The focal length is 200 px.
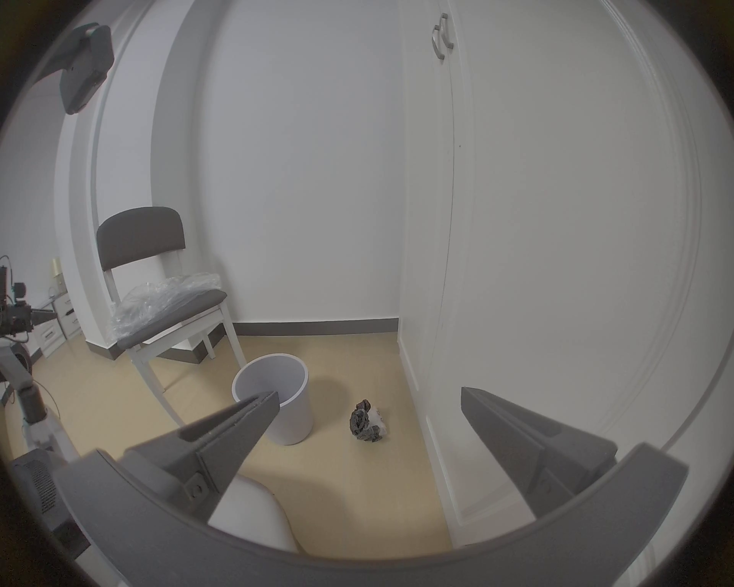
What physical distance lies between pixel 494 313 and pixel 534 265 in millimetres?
91

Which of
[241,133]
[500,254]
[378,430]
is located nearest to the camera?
[500,254]

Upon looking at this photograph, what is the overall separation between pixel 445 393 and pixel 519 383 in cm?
23.0

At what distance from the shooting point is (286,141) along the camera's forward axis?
28.63 inches

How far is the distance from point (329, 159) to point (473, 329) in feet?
2.932

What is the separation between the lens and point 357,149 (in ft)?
2.525

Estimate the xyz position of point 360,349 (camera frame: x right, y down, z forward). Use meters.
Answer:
(-0.031, 0.286, 1.002)

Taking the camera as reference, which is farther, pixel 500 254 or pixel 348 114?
pixel 348 114

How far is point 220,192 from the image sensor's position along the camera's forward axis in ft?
2.561

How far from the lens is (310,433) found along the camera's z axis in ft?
1.893

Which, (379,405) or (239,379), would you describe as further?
(379,405)

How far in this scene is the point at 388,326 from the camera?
3.705ft

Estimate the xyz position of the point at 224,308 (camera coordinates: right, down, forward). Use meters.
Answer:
(-0.499, 0.048, 0.605)

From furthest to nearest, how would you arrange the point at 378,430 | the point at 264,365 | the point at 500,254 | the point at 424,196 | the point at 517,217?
the point at 264,365
the point at 378,430
the point at 424,196
the point at 500,254
the point at 517,217

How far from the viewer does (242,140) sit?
696 mm

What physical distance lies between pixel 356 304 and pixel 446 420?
2.524 ft

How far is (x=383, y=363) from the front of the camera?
0.909 m

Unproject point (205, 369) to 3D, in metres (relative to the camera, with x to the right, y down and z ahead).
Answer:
(-0.828, 0.385, 0.799)

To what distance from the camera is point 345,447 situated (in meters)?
0.534

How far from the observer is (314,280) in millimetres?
1002

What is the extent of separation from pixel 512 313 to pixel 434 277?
0.824 ft

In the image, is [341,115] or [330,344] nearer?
[341,115]

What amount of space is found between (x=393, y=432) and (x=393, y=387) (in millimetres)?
207
